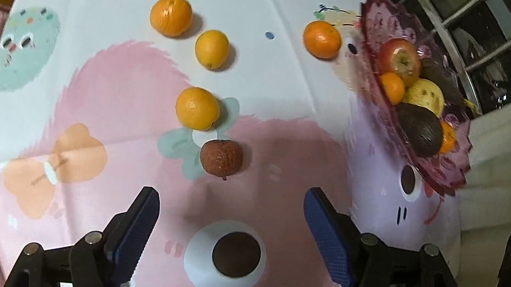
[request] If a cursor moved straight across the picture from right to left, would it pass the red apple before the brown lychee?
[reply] yes
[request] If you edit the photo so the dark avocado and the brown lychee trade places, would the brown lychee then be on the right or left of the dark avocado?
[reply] right
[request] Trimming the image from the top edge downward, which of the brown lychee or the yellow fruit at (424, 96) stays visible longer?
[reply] the brown lychee
